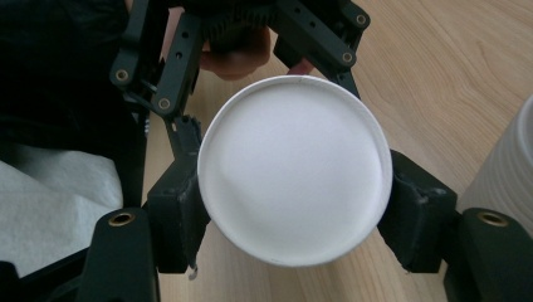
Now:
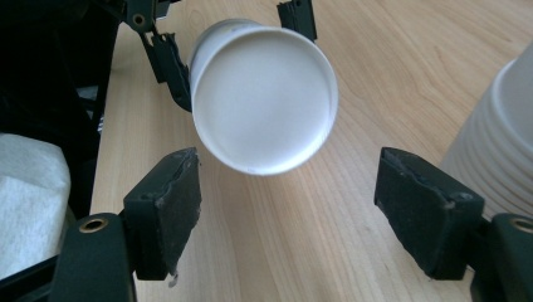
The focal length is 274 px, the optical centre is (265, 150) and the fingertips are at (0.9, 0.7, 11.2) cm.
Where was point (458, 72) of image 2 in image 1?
[504, 70]
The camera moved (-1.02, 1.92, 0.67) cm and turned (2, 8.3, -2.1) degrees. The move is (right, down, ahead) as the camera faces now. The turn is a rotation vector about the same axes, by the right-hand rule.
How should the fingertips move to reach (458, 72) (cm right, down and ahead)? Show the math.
Same point in image 1: (504, 70)
Lens distortion: small
Without the rotation = (504, 70) rotated by (-2, -8.3, 2.1) degrees = (442, 95)
Parallax in y = 95 - 72 = 23 px
Pixels from centre = 95 - 150 = -55 px
Depth = (focal length × move down - pixels from centre × move ahead) / parallax = (274 × 1.92 - (-55) × 0.67) / 23 = (526.08 - (-36.85)) / 23 = 562.93 / 23 = 24.5 cm
Right of the camera ≈ 17.4 cm
Down from the camera ≈ -7.1 cm
Offset = (right, down, depth) - fingertips = (17.4, -7.1, 24.5) - (0.9, 0.7, 11.2) = (16.5, -7.8, 13.3) cm
Is that point where the fingertips would close? no
